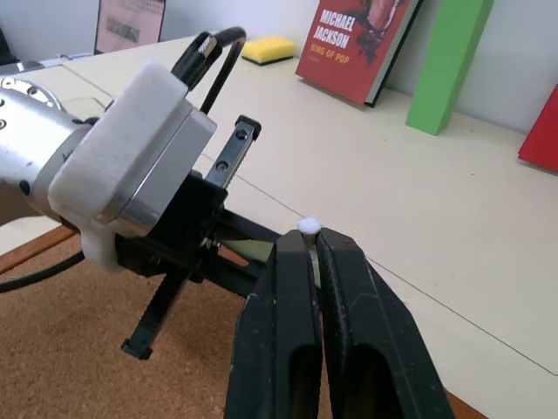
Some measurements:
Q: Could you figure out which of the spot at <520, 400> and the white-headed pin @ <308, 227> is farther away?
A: The spot at <520, 400>
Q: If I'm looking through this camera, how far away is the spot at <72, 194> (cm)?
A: 9.2cm
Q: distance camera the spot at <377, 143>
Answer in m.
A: 0.469m
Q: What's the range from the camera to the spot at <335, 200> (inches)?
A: 14.4in
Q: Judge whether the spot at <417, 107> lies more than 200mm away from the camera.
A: Yes
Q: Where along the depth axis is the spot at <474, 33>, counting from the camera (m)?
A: 0.413m
